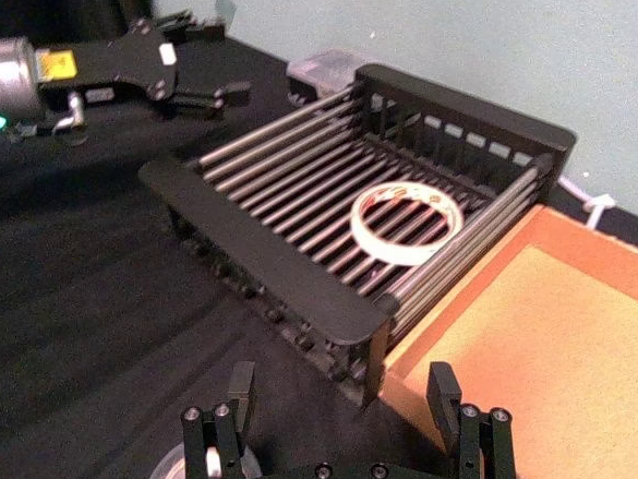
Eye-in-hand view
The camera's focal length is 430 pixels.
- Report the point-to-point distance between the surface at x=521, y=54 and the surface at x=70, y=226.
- 45.8cm
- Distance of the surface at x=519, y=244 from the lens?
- 33.9cm
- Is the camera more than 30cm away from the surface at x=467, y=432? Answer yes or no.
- no
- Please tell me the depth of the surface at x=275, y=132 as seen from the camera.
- 39.0cm
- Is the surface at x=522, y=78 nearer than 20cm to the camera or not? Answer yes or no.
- no
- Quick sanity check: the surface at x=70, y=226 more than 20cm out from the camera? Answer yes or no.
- yes
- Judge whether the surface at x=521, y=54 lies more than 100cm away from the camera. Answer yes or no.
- no
